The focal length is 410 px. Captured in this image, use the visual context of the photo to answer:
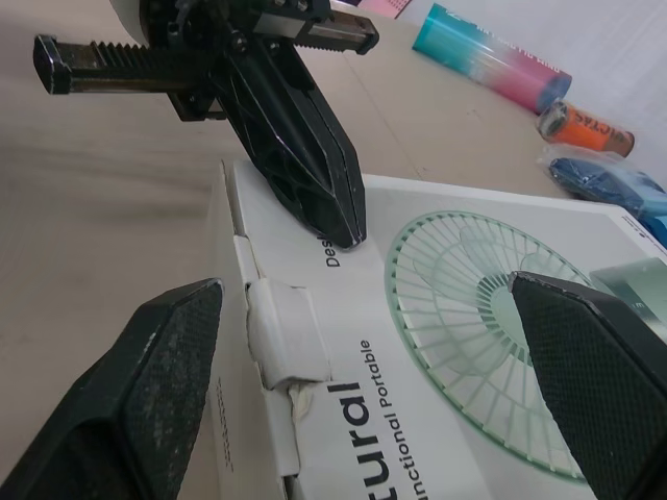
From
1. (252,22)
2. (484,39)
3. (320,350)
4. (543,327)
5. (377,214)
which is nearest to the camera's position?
(543,327)

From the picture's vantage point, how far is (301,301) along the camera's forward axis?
0.12 meters

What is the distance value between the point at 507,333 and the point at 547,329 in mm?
53

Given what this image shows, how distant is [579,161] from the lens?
0.44 m

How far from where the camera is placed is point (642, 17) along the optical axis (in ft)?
2.03

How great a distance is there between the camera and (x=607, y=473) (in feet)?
0.22

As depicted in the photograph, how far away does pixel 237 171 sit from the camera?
0.14 metres

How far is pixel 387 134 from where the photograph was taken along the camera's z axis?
37.3 cm

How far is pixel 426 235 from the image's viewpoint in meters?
0.16

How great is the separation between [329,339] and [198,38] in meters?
0.11

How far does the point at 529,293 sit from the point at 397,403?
44 mm

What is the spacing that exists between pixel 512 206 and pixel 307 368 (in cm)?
14.1

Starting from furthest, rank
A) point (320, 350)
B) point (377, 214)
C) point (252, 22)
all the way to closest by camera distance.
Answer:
point (377, 214), point (252, 22), point (320, 350)

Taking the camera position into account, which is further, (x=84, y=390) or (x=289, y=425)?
(x=289, y=425)

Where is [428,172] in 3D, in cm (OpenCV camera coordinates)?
(8.3, -7.2, 35.3)

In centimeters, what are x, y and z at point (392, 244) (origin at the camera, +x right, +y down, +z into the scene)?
(2.1, -0.4, 14.8)

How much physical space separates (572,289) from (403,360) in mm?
52

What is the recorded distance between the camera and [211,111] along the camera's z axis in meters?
0.15

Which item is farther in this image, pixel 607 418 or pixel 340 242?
pixel 340 242

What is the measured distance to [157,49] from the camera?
5.17 inches

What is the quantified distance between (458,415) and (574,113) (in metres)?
0.54

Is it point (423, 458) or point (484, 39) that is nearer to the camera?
point (423, 458)

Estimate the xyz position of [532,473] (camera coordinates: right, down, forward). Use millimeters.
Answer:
(52, 56, 105)
